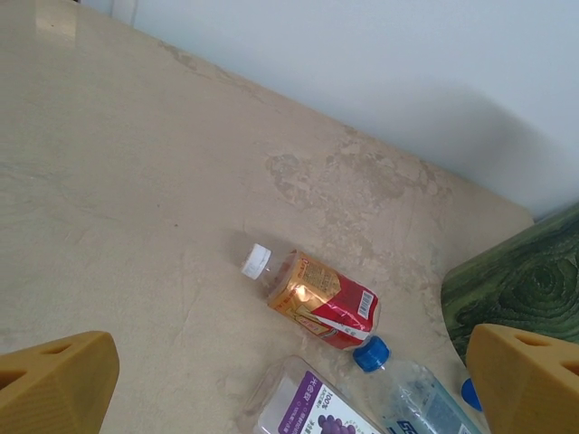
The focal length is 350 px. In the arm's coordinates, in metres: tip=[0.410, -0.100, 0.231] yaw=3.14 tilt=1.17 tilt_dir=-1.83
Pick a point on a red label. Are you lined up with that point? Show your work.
Red label: at (321, 298)
Where the gripper would land if lowered straight down: (131, 422)
Offset right in the image ~ 0.123 m
Offset up in the image ~ 0.096 m
Image right, in the arm's axes = (cos(yaw), sin(yaw)) = (cos(3.14), sin(3.14)) = (-1.000, 0.002)
Image up, in the arm's axes = (-sin(yaw), cos(yaw)) = (-0.002, -1.000)
Move = offset right * image right + offset up * image up = 0.123 * (-1.000, 0.002) + 0.096 * (-0.002, -1.000) = (-0.123, -0.096) m
Goal = tip + move = (0.410, -0.100) + (-0.123, -0.096) = (0.287, -0.196) m
Length of the move = sqrt((-0.123)**2 + (-0.096)**2) = 0.156 m
Lined up (within 0.02 m)? 0.156 >= 0.02, so no
